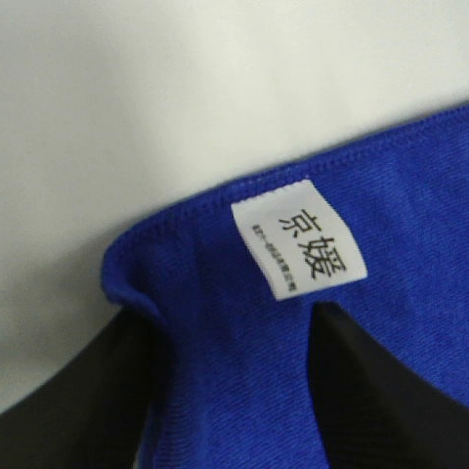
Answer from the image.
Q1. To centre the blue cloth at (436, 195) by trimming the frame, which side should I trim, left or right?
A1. left

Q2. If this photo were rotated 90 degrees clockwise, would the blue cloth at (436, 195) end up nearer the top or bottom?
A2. bottom

